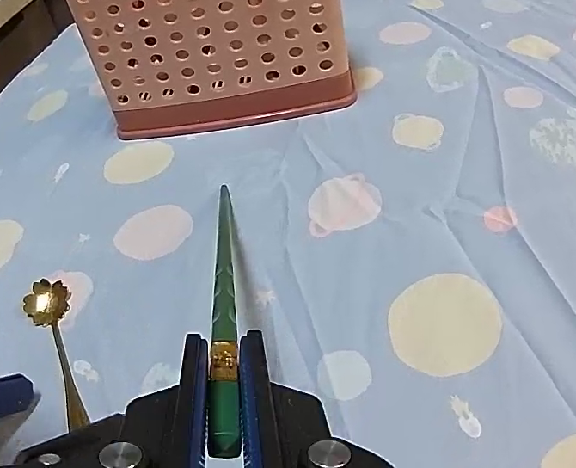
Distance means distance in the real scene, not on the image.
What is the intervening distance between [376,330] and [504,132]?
0.556 feet

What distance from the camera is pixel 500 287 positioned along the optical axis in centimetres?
23.8

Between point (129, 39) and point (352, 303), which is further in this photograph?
point (129, 39)

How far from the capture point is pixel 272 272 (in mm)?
271

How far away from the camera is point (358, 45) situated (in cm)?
44.3

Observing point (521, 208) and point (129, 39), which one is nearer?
point (521, 208)

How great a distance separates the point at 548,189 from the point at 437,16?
0.25 meters

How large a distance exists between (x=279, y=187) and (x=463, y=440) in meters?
0.18

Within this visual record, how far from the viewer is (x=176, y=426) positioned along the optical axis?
0.09 meters

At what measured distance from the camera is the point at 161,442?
0.08m

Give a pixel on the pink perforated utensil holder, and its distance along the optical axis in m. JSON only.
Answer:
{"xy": [215, 46], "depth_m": 0.339}

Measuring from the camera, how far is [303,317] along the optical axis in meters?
0.25

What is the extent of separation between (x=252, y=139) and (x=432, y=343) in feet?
0.65

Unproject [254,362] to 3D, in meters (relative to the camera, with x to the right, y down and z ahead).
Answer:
(-0.007, 0.027, 0.109)

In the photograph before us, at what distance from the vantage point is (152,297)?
0.27 meters

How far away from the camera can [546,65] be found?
1.218ft

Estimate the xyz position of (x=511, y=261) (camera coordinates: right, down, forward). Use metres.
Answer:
(0.111, 0.014, 0.248)

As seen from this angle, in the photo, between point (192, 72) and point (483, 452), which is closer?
point (483, 452)

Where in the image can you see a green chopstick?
(223,278)
